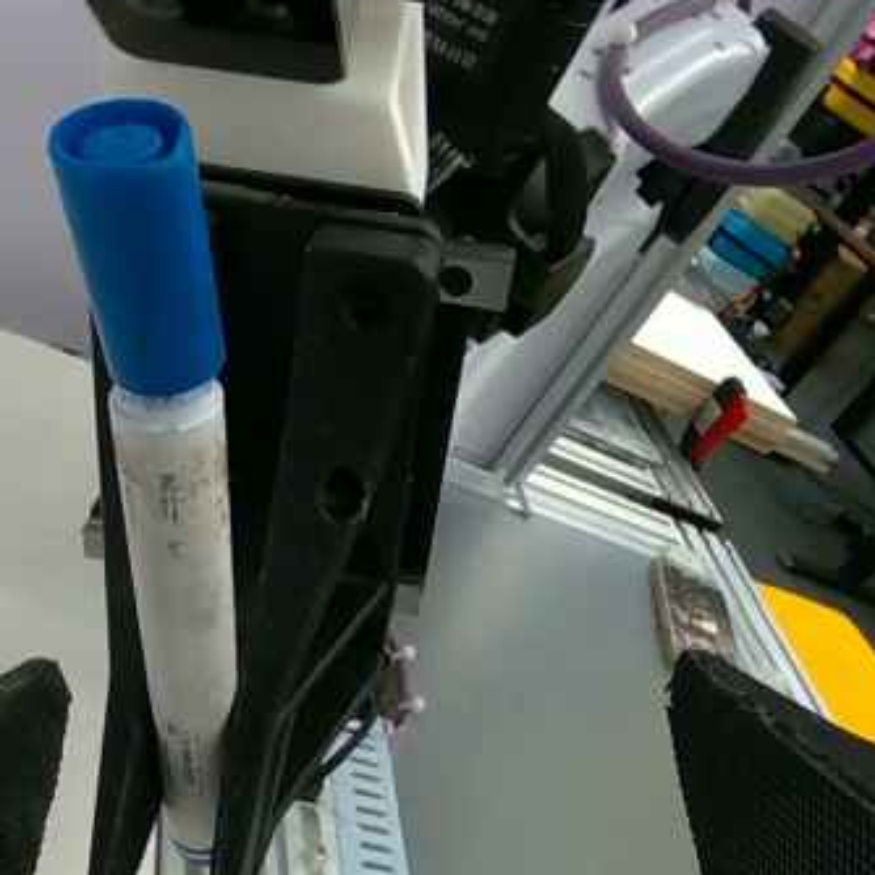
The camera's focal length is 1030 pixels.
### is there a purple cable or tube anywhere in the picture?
yes, near the top right

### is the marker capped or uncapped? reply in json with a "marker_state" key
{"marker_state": "capped"}

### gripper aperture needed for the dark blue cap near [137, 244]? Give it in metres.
0.015m

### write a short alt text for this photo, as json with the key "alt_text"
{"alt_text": "close-up from a robot's camera of workshop equipment, with a marker held by a black gripper"}

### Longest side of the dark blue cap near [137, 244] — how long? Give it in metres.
0.033m

